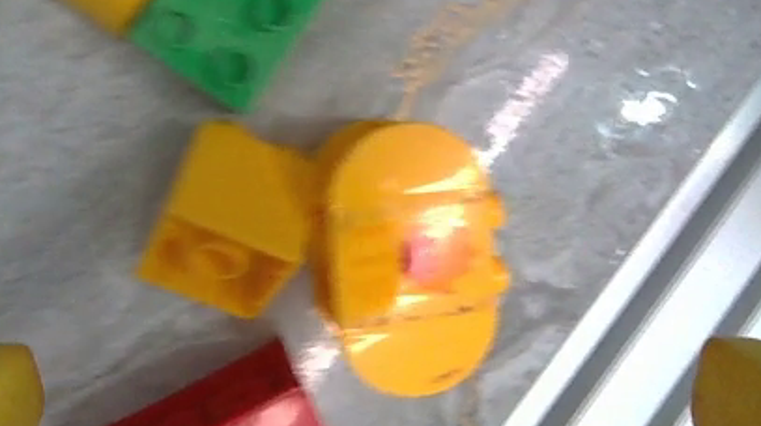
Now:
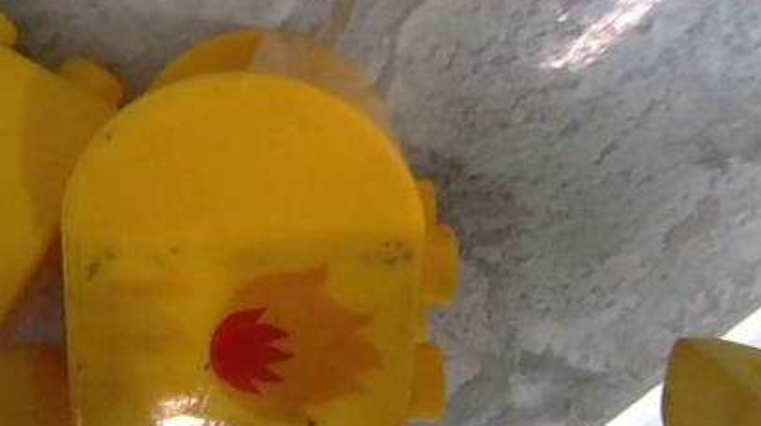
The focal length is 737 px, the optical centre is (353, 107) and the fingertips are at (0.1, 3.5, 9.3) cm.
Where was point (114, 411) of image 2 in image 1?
[361, 300]
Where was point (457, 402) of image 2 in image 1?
[501, 318]
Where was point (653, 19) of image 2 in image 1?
[557, 88]
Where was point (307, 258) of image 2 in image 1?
[442, 206]
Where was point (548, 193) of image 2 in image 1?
[521, 187]
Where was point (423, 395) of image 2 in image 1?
[498, 275]
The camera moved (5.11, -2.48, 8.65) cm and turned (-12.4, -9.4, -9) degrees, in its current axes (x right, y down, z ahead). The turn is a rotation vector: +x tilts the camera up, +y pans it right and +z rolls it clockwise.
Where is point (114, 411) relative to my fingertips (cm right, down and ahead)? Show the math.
Same point in image 1: (361, 300)
Lens distortion: small
Without the rotation = (361, 300) rotated by (12.4, 9.4, 9) degrees = (463, 146)
Parallax in x = 463 − 114 = 349 px
Pixels from centre = 463 − 353 = 110 px
Depth = (focal length × move right − pixels from centre × move ahead) ÷ parallax = (737 × 5.11 − 110 × 8.65) ÷ 349 = (3766.07 − 951.5) ÷ 349 = 2814.57 ÷ 349 = 8.1 cm
Right of the camera = (x − centre x) × depth ÷ focal length = (114 − 353) × 8.1 ÷ 737 = -2.6 cm
Down from the camera = (y − centre y) × depth ÷ focal length = (411 − 107) × 8.1 ÷ 737 = 3.3 cm
Offset = (right, down, depth) − fingertips = (-2.6, 3.3, 8.1) − (0.1, 3.5, 9.3) = (-2.7, -0.2, -1.2) cm
Is that point where the fingertips would close? maybe
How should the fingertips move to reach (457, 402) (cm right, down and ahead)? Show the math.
Same point in image 1: (501, 318)
Lens distortion: small
Without the rotation = (501, 318) rotated by (12.4, 9.4, 9) degrees = (600, 189)
Parallax in y = 189 − 402 = -213 px
Pixels from centre = 189 − 107 = 82 px
Depth = (focal length × move down − pixels from centre × move ahead) ÷ parallax = (737 × (-2.48) − 82 × 8.65) ÷ (-213) = (-1827.76 − 709.3) ÷ (-213) = -2537.06 ÷ (-213) = 11.9 cm
Right of the camera = (x − centre x) × depth ÷ focal length = (457 − 353) × 11.9 ÷ 737 = 1.7 cm
Down from the camera = (y − centre y) × depth ÷ focal length = (402 − 107) × 11.9 ÷ 737 = 4.8 cm
Offset = (right, down, depth) − fingertips = (1.7, 4.8, 11.9) − (0.1, 3.5, 9.3) = (1.6, 1.3, 2.6) cm
Is that point where the fingertips would close? no
